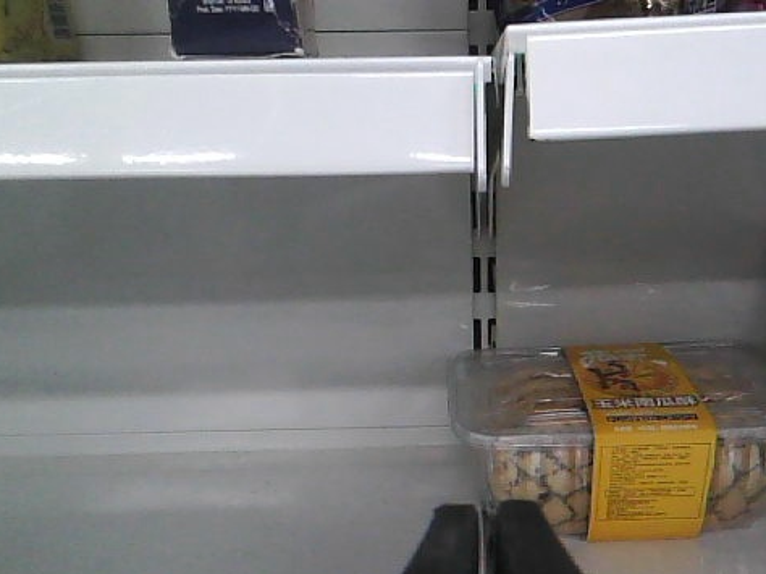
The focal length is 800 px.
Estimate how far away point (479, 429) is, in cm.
49.0
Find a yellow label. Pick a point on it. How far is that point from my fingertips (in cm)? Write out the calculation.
Where the fingertips would meet: at (486, 560), depth ~ 12.0 cm
Yellow label: at (653, 424), depth ~ 47.8 cm
Forward = object depth - fingertip depth = 47.8 - 12.0 = 35.8 cm
Right of the fingertips ~ 10.0 cm
Down from the fingertips ~ 0.8 cm
Distance = sqrt(forward**2 + right**2 + down**2) = sqrt(35.8**2 + 10.0**2 + 0.8**2) = 37.2 cm
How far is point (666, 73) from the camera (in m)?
0.22
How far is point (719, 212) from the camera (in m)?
0.59
